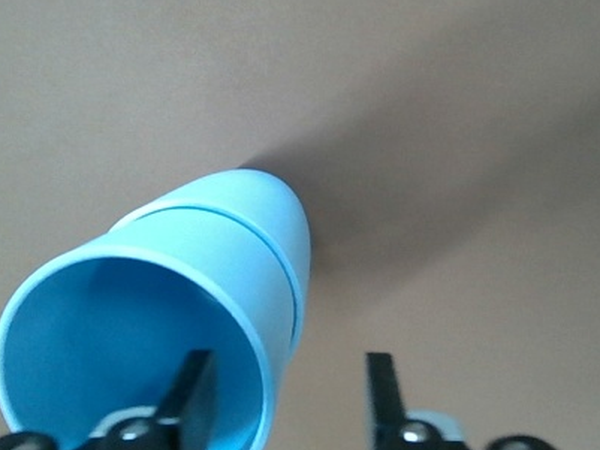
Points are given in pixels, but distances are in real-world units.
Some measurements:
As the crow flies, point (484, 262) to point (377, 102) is 100 mm.
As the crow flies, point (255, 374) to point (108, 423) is 56 mm.
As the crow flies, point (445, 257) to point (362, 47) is 117 mm.
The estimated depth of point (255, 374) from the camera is 201 mm.
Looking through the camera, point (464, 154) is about 285 mm away.
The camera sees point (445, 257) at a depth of 302 mm.
